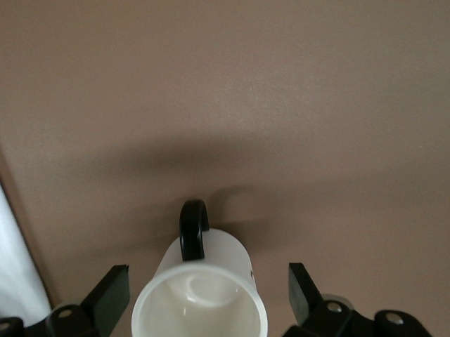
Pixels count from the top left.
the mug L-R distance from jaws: left 1.4 cm
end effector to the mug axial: 10.2 cm
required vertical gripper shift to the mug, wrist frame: down 7.9 cm
